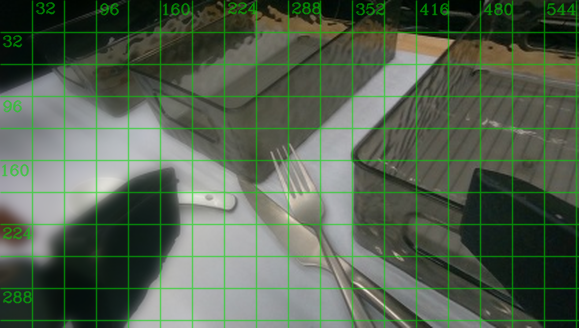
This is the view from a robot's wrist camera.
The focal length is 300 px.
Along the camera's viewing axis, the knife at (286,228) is 211 mm out.
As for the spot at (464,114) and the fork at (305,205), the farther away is the spot at (464,114).
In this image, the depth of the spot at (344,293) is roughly 172 mm.
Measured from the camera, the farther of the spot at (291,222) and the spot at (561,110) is the spot at (561,110).
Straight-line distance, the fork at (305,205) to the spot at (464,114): 176 mm.
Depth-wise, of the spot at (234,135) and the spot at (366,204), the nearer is the spot at (366,204).
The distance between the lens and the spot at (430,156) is 240 mm.
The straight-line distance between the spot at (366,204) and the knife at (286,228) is 72 mm.
